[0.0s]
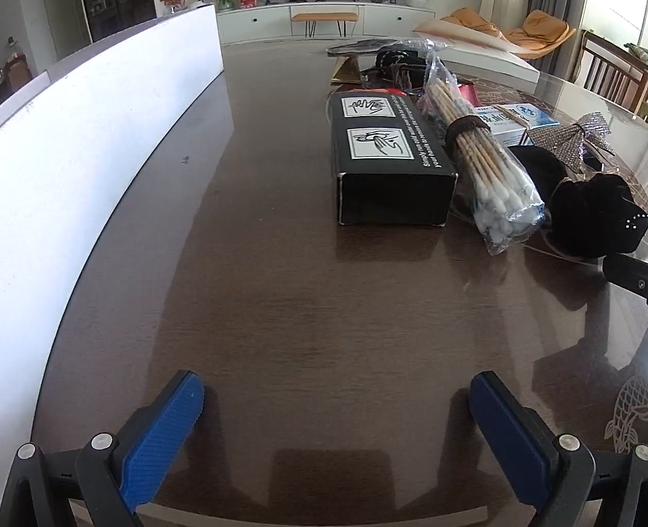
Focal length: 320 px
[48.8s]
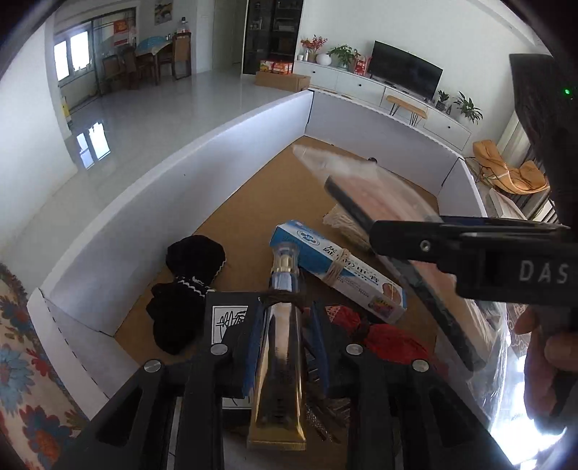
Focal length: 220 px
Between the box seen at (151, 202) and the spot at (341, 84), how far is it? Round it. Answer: Approximately 298 centimeters
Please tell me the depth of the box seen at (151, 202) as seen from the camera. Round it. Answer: Approximately 14 centimeters
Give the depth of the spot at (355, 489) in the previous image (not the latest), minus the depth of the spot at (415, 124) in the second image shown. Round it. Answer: -198 centimeters
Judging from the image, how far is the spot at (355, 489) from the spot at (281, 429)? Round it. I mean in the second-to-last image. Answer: Approximately 3 centimeters
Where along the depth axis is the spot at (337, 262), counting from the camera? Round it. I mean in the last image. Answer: Approximately 18 centimeters
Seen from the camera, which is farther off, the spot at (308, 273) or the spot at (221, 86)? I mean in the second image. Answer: The spot at (221, 86)
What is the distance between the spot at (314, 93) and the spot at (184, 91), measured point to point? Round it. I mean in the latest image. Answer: Approximately 309 centimeters
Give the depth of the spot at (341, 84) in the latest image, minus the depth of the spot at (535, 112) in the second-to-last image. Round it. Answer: 193 centimeters
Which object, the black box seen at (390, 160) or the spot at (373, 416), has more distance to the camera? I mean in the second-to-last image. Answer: The black box seen at (390, 160)
